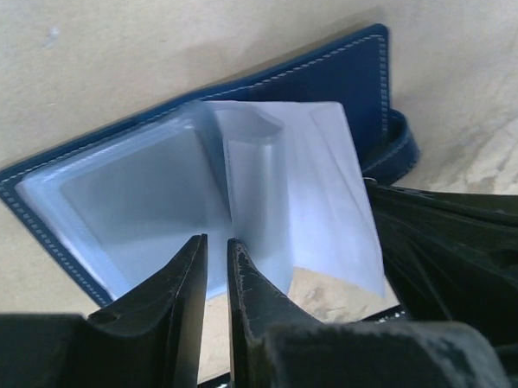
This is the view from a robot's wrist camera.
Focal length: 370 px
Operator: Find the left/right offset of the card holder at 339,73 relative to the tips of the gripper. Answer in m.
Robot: About 0.049 metres to the right, I think.
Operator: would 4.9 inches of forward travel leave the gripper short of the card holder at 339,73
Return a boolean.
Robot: false
